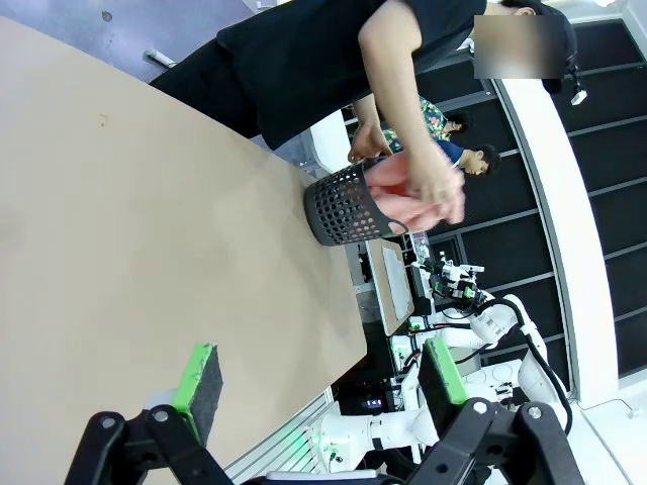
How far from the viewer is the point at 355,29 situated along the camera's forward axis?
0.669 m

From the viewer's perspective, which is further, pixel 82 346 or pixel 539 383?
pixel 539 383

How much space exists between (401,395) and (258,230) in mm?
1678

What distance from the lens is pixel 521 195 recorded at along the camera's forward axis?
169.83 inches

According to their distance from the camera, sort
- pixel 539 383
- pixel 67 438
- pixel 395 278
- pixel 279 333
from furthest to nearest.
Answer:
pixel 395 278 → pixel 539 383 → pixel 279 333 → pixel 67 438

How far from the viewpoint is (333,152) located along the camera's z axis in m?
1.462

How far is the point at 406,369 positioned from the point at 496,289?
2.882 meters

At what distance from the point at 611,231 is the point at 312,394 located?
183.88 inches

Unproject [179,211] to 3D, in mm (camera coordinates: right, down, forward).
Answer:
(-215, -55, 519)

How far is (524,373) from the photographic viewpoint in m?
0.881

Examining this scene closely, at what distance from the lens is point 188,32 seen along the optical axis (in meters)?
2.180

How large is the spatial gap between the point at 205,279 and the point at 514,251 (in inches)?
182.86

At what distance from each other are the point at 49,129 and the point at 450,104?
5.110 meters

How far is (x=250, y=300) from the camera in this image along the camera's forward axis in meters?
0.641

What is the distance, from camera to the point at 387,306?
212.1 centimetres

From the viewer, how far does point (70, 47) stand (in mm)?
352

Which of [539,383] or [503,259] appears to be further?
[503,259]

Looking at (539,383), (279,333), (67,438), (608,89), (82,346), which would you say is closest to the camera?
(67,438)

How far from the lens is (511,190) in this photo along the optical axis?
436.0cm

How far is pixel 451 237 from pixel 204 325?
179.12 inches

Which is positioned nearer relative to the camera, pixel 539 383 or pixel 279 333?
pixel 279 333

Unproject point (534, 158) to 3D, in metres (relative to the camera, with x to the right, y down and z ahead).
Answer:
(2.672, -1.140, 4.019)

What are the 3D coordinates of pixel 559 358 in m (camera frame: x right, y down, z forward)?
(3.155, 1.467, 4.035)
